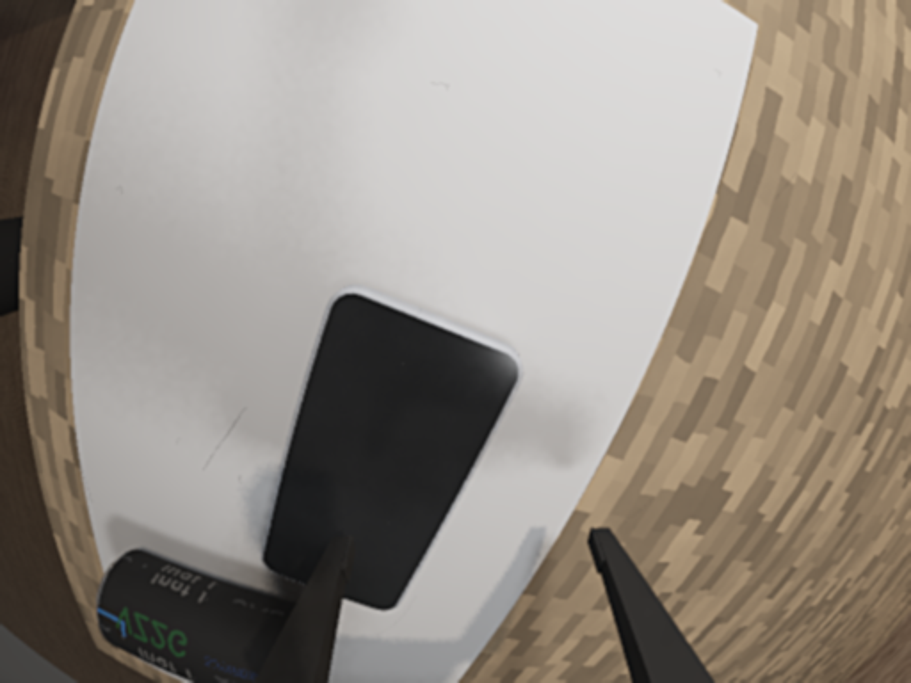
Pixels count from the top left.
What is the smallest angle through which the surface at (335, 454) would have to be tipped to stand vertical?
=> ~90 degrees
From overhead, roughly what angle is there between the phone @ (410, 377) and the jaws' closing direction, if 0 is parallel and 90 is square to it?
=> ~66 degrees
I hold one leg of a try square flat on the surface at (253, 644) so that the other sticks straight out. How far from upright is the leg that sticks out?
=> ~63 degrees
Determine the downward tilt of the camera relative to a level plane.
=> ~73 degrees
